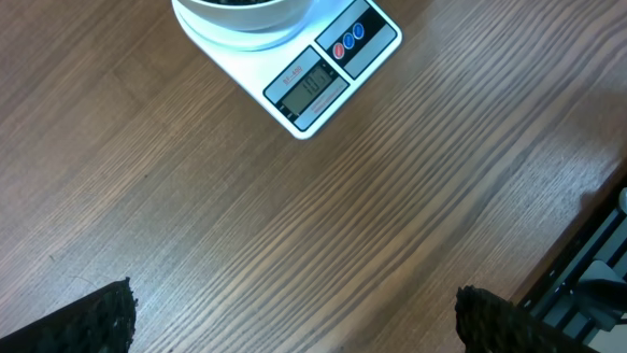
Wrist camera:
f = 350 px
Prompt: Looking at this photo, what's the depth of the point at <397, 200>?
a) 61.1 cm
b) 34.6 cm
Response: b

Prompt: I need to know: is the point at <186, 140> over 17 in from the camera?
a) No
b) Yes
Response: a

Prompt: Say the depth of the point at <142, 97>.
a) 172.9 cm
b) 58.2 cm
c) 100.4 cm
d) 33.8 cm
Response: d

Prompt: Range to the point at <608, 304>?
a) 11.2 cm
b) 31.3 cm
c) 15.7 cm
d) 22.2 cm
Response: b

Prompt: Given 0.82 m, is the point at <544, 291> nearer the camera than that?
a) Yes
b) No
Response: a

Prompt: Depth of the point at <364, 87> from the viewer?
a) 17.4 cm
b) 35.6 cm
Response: b

